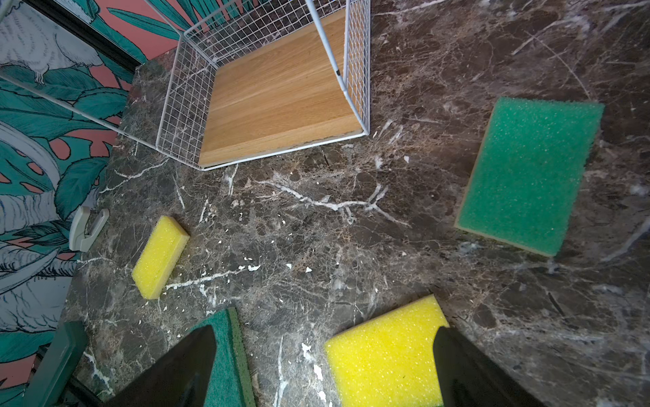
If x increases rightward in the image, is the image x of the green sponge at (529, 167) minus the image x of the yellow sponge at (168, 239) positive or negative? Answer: positive
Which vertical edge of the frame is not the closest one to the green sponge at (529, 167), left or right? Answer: left
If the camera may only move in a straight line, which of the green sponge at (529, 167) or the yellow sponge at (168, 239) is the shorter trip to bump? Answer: the green sponge
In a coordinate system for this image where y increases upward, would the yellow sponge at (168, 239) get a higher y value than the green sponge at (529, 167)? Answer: no
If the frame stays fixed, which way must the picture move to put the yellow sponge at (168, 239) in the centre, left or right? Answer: right
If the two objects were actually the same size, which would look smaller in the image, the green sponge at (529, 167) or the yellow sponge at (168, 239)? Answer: the yellow sponge
